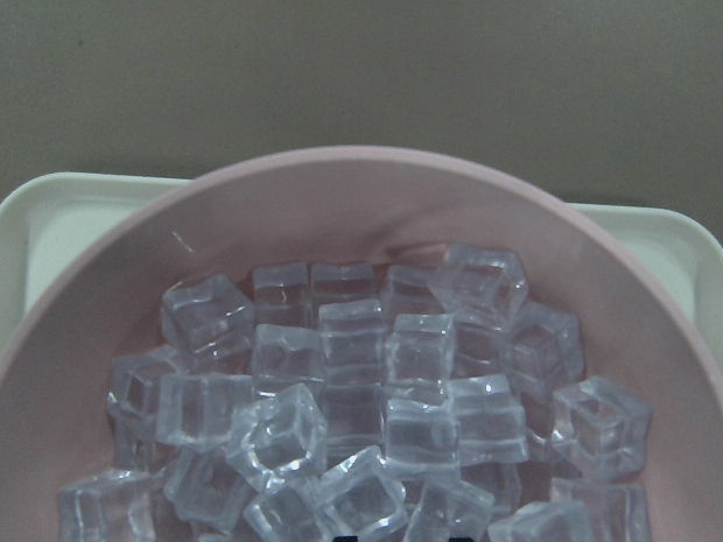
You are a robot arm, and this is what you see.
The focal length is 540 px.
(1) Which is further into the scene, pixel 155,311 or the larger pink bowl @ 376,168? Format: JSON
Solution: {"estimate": "pixel 155,311"}
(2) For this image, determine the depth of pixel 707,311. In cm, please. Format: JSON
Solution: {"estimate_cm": 22.9}
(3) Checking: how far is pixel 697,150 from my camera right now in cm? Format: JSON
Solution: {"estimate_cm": 23.5}
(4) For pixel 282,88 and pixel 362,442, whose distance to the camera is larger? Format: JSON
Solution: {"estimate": "pixel 282,88"}
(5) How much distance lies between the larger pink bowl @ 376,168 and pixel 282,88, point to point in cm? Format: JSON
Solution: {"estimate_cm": 11.9}
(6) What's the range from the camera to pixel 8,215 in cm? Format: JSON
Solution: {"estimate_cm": 22.4}
